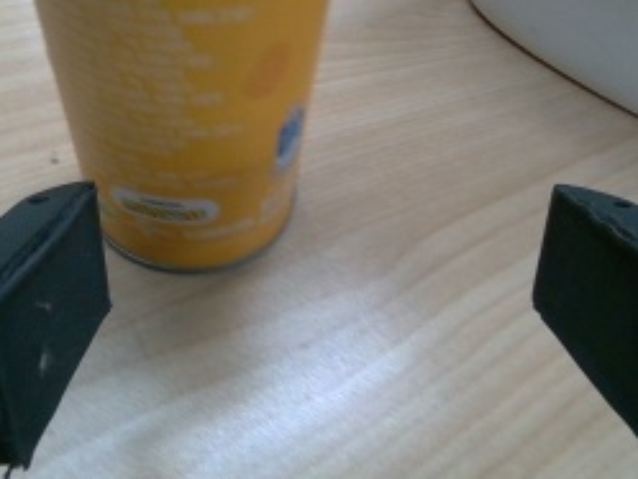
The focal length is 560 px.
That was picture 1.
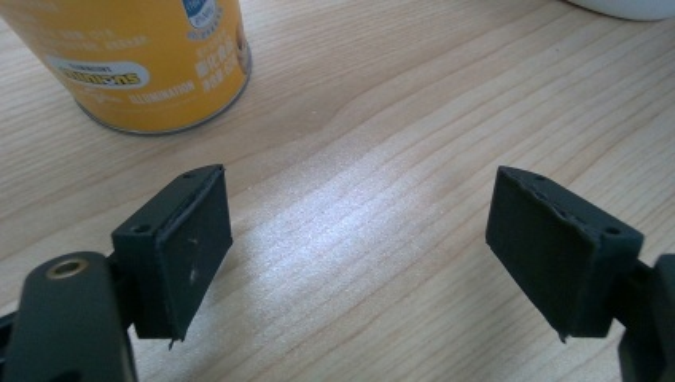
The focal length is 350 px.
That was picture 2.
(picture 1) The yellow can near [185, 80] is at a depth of one hundred twelve millimetres.
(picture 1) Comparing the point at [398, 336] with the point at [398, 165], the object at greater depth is the point at [398, 165].
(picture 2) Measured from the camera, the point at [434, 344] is one hundred four millimetres away.
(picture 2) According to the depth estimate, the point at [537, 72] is one hundred fifty-six millimetres from the camera.
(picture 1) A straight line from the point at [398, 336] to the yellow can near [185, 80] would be ninety-seven millimetres long.
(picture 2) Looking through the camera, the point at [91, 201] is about one hundred sixteen millimetres away.
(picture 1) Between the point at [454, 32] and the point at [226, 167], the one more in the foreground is the point at [226, 167].
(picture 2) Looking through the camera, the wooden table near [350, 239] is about one hundred sixteen millimetres away.
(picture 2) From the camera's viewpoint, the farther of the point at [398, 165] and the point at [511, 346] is the point at [398, 165].
